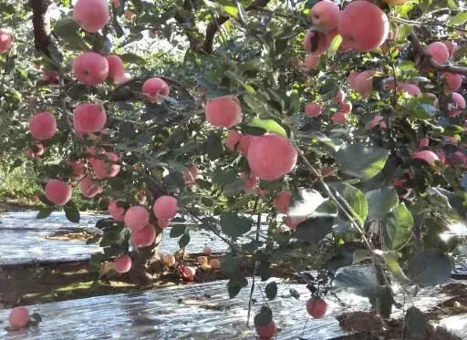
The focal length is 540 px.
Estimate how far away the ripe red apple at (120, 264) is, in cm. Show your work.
Edge pixels: (112, 264), (132, 264)
Actual span: about 7.2 cm
Span in the image = 132 - 112 = 20 px
Depth = focal length * actual span / span in the image = 540 * 7.2 / 20 = 194.4 cm
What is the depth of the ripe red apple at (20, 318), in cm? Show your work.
Edge pixels: (19, 306), (19, 329)
Actual span: about 10.0 cm
Span in the image = 329 - 306 = 23 px
Depth = focal length * actual span / span in the image = 540 * 10.0 / 23 = 234.8 cm
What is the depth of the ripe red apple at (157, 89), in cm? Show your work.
Edge pixels: (141, 89), (169, 89)
Actual span: about 7.2 cm
Span in the image = 169 - 141 = 28 px
Depth = focal length * actual span / span in the image = 540 * 7.2 / 28 = 138.9 cm
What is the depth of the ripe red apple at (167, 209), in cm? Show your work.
Edge pixels: (152, 207), (178, 207)
Actual span: about 6.4 cm
Span in the image = 178 - 152 = 26 px
Depth = focal length * actual span / span in the image = 540 * 6.4 / 26 = 132.9 cm
